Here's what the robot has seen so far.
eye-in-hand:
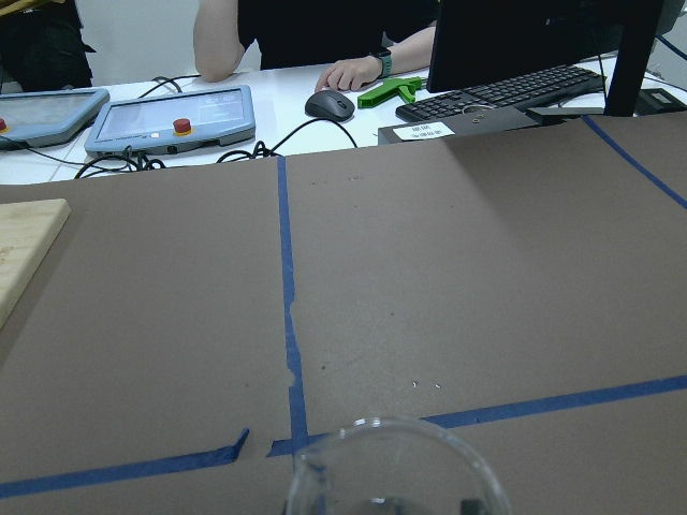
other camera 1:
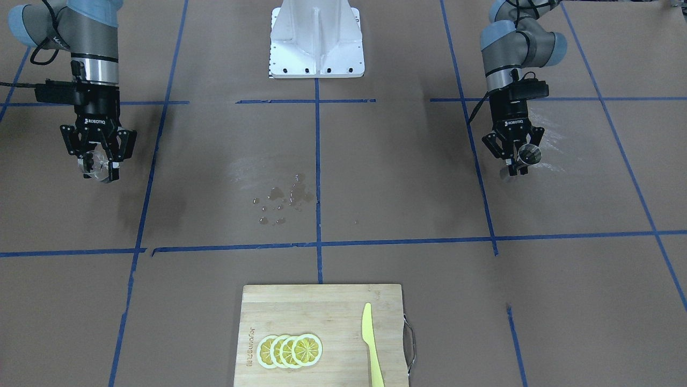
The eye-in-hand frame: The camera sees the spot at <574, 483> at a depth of 282 millimeters.
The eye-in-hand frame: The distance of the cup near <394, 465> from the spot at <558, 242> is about 278 millimeters.
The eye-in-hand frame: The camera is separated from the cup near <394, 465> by 281 millimeters.
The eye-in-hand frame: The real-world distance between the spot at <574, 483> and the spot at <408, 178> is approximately 360 millimeters.
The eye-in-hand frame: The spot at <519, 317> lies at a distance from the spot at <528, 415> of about 88 millimeters.
